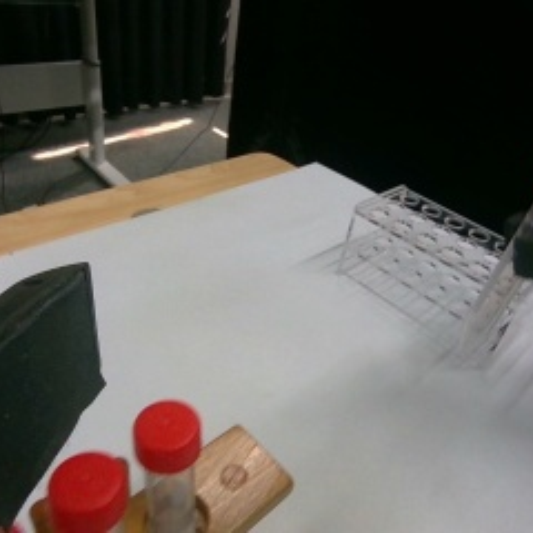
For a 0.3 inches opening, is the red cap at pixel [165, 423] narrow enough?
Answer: no
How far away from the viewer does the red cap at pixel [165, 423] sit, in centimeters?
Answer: The red cap at pixel [165, 423] is at a depth of 14.8 centimeters.
